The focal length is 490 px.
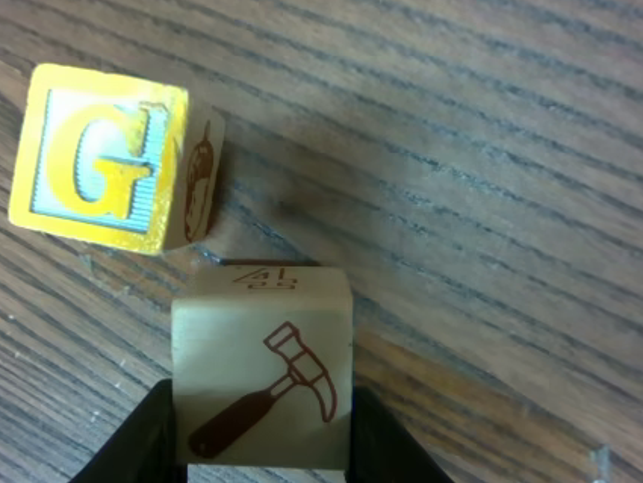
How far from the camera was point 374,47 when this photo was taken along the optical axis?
11.1 centimetres

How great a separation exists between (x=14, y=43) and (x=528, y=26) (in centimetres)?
12.0

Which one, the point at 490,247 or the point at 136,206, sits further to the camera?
the point at 490,247

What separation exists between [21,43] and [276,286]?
0.088m

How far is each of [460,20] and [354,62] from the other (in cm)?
2.5

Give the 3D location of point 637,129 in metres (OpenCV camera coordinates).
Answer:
(0.068, -0.024, 0.112)

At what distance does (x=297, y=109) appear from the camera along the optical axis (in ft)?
0.367

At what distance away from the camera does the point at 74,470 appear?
117mm

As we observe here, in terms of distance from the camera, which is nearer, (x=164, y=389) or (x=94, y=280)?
(x=164, y=389)

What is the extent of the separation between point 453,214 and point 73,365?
9.7 cm

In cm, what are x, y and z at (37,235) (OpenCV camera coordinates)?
(-6.9, -0.1, 11.4)

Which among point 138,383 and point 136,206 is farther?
point 138,383

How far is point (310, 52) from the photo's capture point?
11.1cm

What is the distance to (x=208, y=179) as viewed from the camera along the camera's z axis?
4.10 inches

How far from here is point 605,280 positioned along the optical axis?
11.4 cm

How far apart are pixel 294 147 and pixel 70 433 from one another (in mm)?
89

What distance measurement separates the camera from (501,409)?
11.5 centimetres

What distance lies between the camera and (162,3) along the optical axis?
11.1cm

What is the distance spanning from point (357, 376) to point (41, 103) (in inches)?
3.40

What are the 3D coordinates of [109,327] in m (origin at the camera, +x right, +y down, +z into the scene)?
(-0.051, 0.021, 0.115)

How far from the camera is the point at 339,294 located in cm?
8.6
